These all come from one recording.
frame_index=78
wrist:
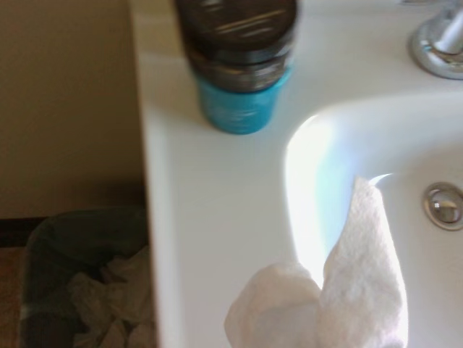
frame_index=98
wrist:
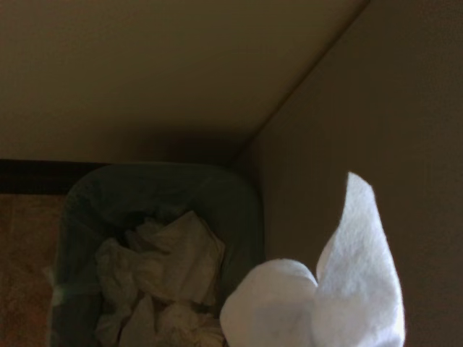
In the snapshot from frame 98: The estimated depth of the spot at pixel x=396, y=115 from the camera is 13 inches.
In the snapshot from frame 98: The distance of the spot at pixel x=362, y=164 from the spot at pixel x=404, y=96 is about 3 inches.
